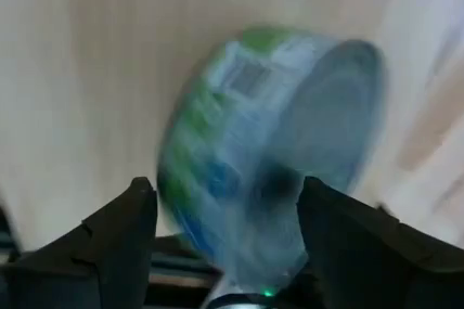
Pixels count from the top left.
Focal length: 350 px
Work out where to send the fingers, relative to themselves, to reach the green-labelled tin @ (279,143). [centimetres] Roughly is fine. Reply in plain English.
In gripper coordinates, the offset from the fingertips to the green-labelled tin @ (279,143) is 2 cm right, 2 cm up and 0 cm forward.
